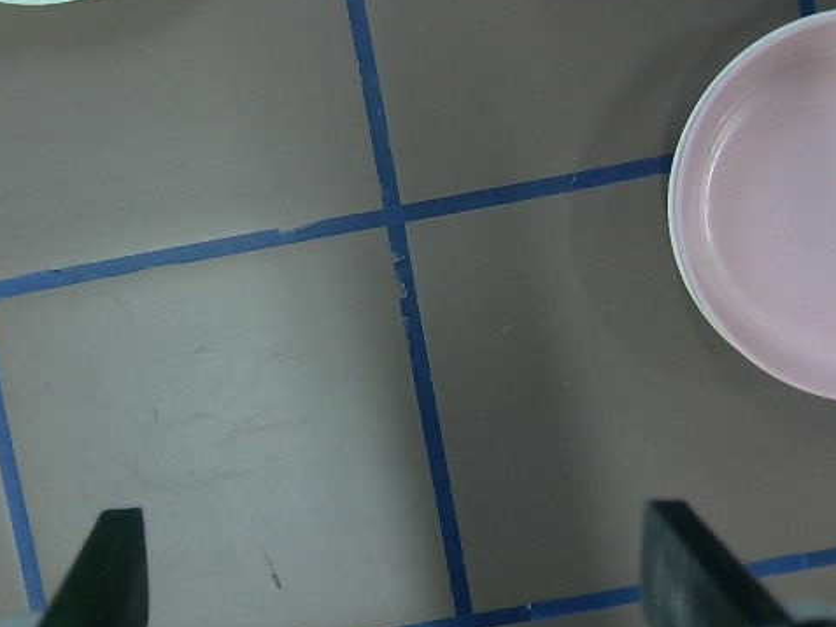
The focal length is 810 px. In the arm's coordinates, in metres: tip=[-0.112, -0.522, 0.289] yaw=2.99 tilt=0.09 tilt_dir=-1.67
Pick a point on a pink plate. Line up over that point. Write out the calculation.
Pink plate: at (794, 209)
Where the gripper would land: (355, 320)
Gap right in the image ≈ 0.240 m
Gap up in the image ≈ 0.057 m
Image right, in the arm's axes = (cos(yaw), sin(yaw)) = (cos(2.99), sin(2.99)) = (-0.989, 0.151)
Image up, in the arm's axes = (-sin(yaw), cos(yaw)) = (-0.151, -0.989)
Move = gap right * image right + gap up * image up = 0.240 * (-0.989, 0.151) + 0.057 * (-0.151, -0.989) = (-0.246, -0.020) m
Target = tip + move = (-0.112, -0.522) + (-0.246, -0.020) = (-0.358, -0.542) m
Distance to move = sqrt((-0.246)^2 + (-0.020)^2) = 0.247 m
Lined up already (within 0.02 m)? 0.247 >= 0.02, so no
